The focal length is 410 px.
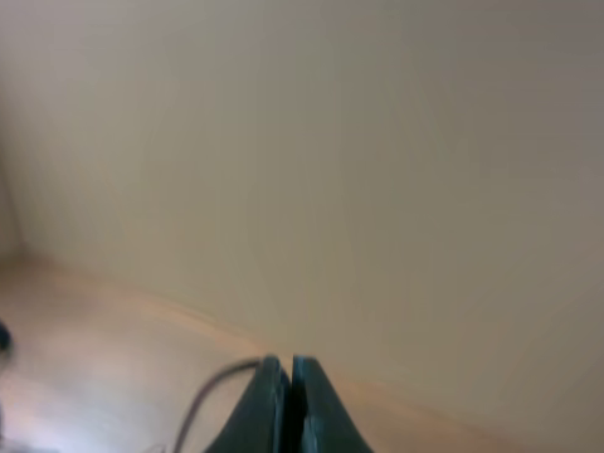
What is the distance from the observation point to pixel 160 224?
741 mm

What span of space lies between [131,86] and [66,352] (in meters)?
0.476

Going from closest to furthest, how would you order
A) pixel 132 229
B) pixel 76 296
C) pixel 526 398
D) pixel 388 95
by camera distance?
1. pixel 388 95
2. pixel 526 398
3. pixel 132 229
4. pixel 76 296

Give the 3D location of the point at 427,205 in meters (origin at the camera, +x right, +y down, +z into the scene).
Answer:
(0.160, -0.027, 0.526)

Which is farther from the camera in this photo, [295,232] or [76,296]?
[76,296]

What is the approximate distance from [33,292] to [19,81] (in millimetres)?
427

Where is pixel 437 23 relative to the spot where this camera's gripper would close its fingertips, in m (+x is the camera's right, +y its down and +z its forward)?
(0.150, -0.256, 0.351)

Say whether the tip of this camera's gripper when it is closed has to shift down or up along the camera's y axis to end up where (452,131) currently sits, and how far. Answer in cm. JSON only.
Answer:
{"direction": "up", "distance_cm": 14.6}

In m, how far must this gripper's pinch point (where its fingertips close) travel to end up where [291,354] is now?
0.667

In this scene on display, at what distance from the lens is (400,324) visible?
613 millimetres

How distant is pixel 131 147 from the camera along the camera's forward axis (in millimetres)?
696

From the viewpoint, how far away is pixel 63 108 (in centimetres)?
72.4

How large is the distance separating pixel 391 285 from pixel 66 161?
2.143ft

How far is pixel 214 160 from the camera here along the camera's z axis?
2.083ft

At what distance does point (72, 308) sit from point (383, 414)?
0.630 meters

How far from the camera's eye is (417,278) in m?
0.573

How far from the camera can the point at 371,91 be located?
50.0 cm

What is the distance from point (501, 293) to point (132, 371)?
23.25 inches

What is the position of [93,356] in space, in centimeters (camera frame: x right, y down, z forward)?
(-36.8, 23.0, 70.7)

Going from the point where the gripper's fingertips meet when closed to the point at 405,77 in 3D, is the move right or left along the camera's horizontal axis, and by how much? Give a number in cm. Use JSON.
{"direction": "right", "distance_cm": 12.4}

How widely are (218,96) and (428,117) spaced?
0.972 feet

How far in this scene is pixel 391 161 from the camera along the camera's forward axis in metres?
0.523

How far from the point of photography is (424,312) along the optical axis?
0.588 meters

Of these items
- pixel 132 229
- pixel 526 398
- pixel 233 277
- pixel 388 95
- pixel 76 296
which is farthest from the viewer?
pixel 76 296

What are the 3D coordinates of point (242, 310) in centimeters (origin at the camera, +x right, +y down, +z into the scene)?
(-10.9, 15.2, 74.1)

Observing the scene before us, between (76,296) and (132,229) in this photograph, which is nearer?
(132,229)

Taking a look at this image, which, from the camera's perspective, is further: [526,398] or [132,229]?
[132,229]
